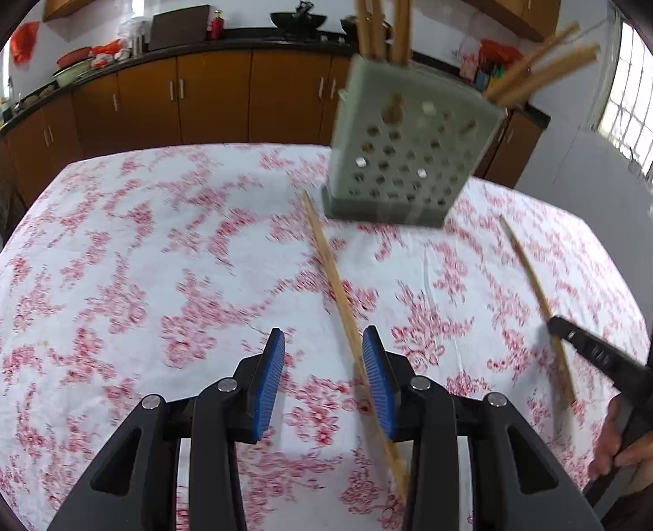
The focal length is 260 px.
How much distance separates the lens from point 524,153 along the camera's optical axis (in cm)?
136.6

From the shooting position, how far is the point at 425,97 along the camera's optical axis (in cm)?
14.7

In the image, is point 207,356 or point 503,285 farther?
point 503,285

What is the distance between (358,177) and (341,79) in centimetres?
117.8

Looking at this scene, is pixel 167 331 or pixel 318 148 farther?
pixel 318 148

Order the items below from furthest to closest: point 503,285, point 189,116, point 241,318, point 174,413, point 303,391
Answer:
point 189,116 → point 503,285 → point 241,318 → point 303,391 → point 174,413

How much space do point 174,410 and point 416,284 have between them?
182 millimetres

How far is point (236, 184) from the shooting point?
245 mm

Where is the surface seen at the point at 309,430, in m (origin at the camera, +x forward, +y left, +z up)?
(0.119, 0.009, -0.087)

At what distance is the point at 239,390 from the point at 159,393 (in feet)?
0.27

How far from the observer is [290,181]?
0.860 feet

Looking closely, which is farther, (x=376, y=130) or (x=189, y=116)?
(x=189, y=116)

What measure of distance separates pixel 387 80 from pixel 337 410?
0.20m

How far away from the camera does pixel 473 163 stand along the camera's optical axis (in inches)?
7.76

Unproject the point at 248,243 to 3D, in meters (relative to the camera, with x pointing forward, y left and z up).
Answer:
(0.199, 0.061, 0.017)

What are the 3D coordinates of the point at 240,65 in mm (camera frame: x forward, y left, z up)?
(917, 399, 939)

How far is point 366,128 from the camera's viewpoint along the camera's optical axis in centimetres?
16.9

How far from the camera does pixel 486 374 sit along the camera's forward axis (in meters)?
0.15

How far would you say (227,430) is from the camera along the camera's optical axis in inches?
2.40

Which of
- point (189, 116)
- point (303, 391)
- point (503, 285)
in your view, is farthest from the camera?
point (189, 116)

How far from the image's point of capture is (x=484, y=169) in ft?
4.87

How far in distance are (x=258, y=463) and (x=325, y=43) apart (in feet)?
4.74
